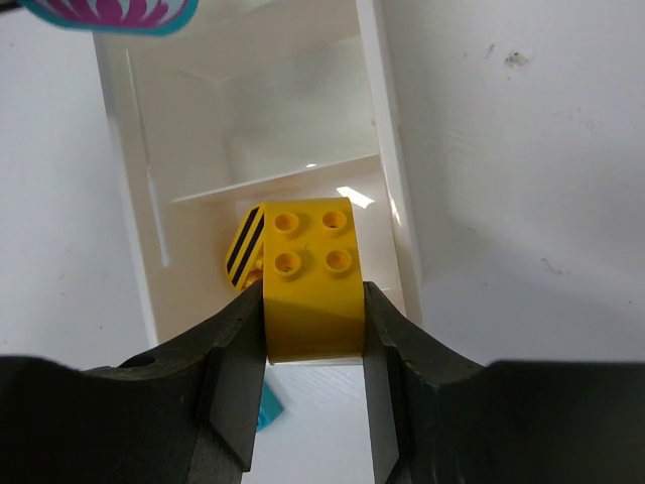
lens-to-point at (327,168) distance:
7.9 in.
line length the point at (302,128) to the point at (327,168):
3.1 in.
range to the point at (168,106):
9.5 in.
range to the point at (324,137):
10.3 in.
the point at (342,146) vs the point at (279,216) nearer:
The point at (279,216).
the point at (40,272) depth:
14.3 in.
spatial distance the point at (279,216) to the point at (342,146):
5.2 in.
